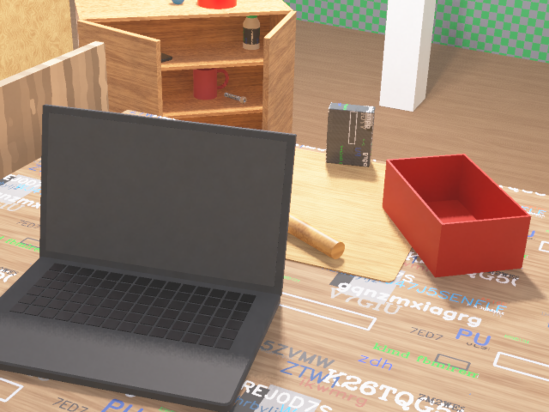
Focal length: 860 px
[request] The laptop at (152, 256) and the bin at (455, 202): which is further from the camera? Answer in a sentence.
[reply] Of the laptop at (152, 256) and the bin at (455, 202), the one sitting further away is the bin.
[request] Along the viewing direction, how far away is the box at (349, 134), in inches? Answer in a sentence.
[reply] The camera is separated from the box at (349, 134) by 54.2 inches.
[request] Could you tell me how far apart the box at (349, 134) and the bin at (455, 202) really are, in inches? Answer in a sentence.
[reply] The direct distance between the box at (349, 134) and the bin at (455, 202) works out to 8.1 inches.
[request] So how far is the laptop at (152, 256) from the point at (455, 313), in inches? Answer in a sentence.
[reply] Taking depth into account, the laptop at (152, 256) and the point at (455, 313) are 14.8 inches apart.
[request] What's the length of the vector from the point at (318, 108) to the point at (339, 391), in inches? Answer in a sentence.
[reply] Between the point at (318, 108) and the point at (339, 391), the distance is 107.6 inches.
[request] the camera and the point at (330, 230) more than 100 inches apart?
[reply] no
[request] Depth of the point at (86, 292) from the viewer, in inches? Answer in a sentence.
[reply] The point at (86, 292) appears at a camera distance of 40.4 inches.
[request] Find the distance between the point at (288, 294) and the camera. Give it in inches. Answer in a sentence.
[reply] The camera sees the point at (288, 294) at a depth of 41.6 inches.
